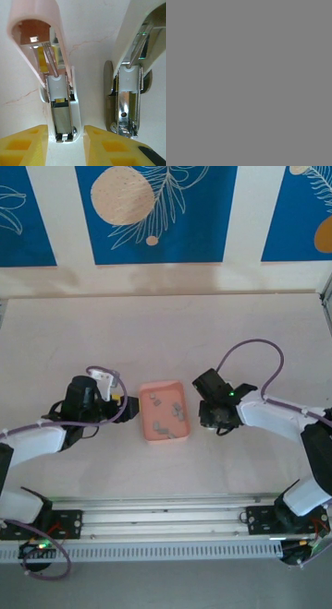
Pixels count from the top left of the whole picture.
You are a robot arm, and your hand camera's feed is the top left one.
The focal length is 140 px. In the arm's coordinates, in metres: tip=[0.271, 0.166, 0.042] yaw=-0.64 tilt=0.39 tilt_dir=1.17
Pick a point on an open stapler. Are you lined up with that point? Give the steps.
Open stapler: at (61, 114)
Spot straight below the gripper: (67, 124)
Offset right in the image ≈ -0.005 m
Offset up in the image ≈ 0.008 m
Image right, in the arm's axes = (cos(yaw), sin(yaw)) = (cos(-0.64), sin(-0.64)) = (0.802, -0.597)
Image up, in the arm's axes = (-sin(yaw), cos(yaw)) = (0.597, 0.802)
Move = offset right × image right + offset up × image up = -0.005 × (0.802, -0.597) + 0.008 × (0.597, 0.802) = (0.001, 0.009) m
New position = tip + move = (0.271, 0.166) + (0.001, 0.009) = (0.272, 0.175) m
Distance to move = √(0.001² + 0.009²) = 0.009 m
Lined up (within 0.02 m)? 0.009 < 0.02, so yes
